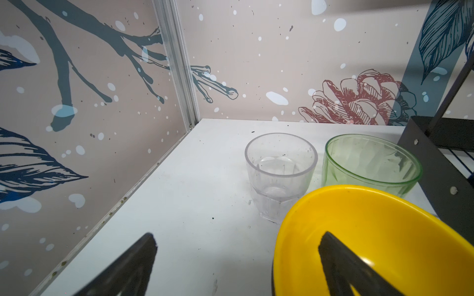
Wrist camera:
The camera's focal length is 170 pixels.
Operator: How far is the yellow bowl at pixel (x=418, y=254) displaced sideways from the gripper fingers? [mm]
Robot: 133 mm right.
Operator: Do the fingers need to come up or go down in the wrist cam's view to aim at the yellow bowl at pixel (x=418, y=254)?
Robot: Down.
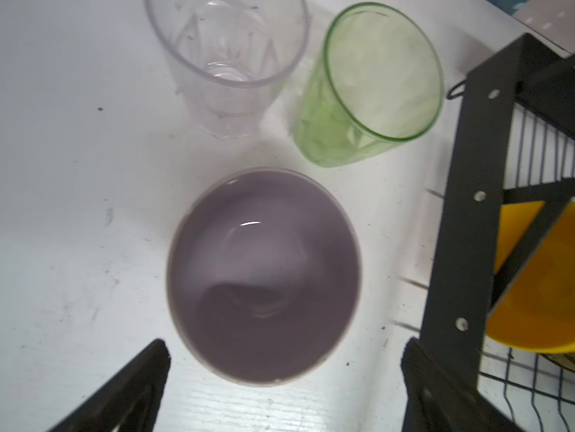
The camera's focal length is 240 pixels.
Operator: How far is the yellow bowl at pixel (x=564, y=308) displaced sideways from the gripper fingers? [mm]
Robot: 199 mm right.
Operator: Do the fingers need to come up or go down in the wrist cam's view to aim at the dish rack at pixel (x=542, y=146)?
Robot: Up.
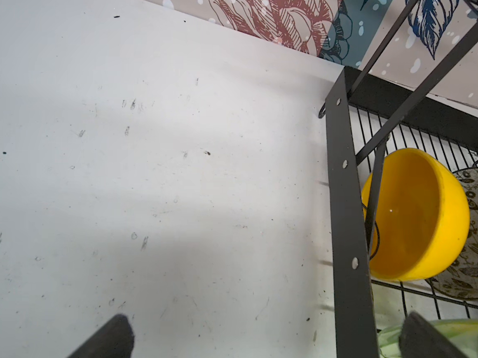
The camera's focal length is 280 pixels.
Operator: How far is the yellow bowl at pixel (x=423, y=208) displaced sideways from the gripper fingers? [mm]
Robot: 145 mm right.
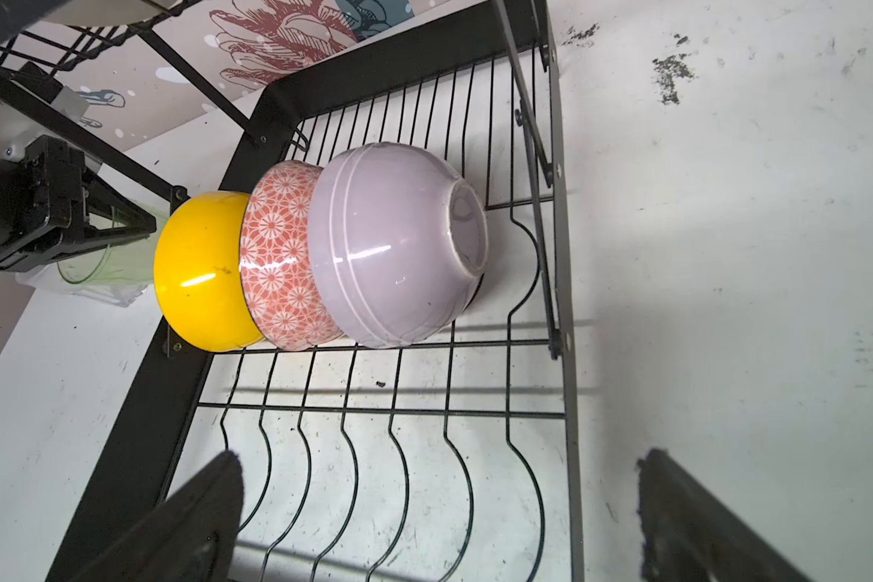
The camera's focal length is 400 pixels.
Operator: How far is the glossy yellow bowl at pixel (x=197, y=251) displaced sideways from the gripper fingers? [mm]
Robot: 149 mm left.
